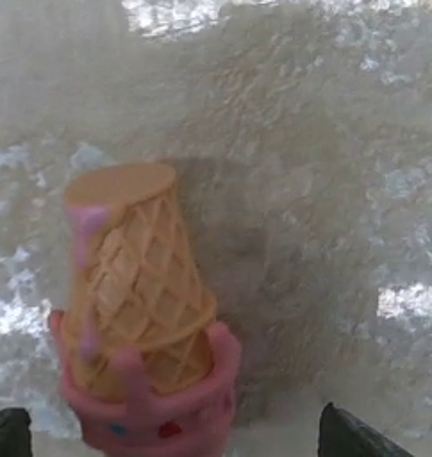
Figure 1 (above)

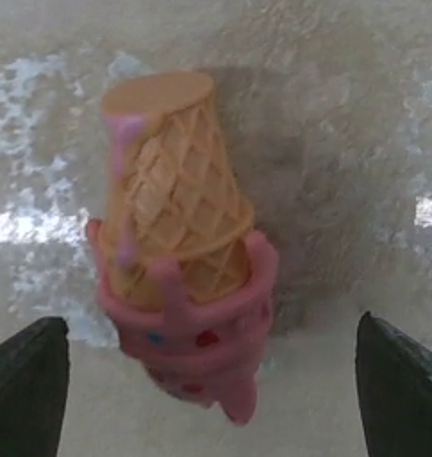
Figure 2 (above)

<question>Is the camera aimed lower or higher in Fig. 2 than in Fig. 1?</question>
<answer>lower</answer>
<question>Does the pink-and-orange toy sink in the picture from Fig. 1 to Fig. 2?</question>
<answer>no</answer>
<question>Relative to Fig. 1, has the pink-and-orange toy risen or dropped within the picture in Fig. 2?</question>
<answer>risen</answer>
